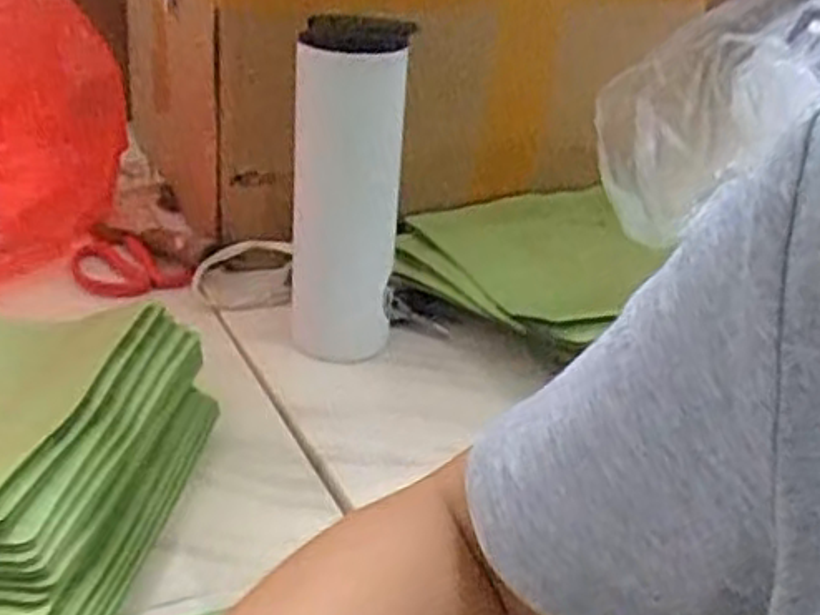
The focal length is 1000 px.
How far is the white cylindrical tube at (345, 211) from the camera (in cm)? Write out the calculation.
Edge pixels: (358, 17), (331, 363)
True size ≈ 22.2 cm
Size in pixels = √((358 - 331)² + (363 - 17)²) = 347 px
Distance = focal length × true size / size in pixels = 1000 × 22.2 / 347 = 64.0 cm
